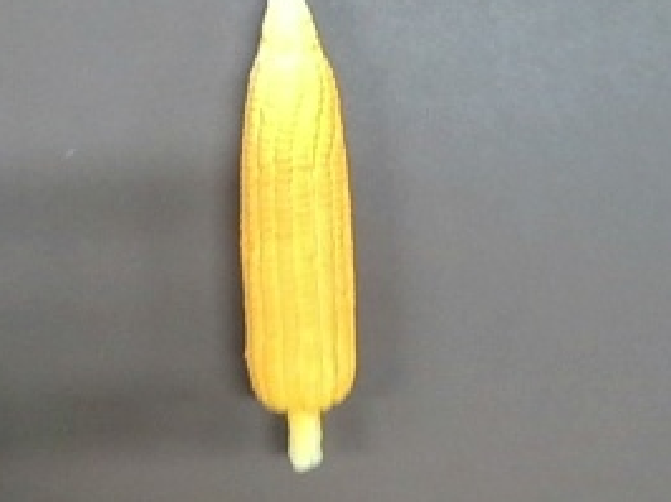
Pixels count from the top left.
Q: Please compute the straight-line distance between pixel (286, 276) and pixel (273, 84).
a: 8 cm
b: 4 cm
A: a
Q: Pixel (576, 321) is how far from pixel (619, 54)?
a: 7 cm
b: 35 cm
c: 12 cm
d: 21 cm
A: c
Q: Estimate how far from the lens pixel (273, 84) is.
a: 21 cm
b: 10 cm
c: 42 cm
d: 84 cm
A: c
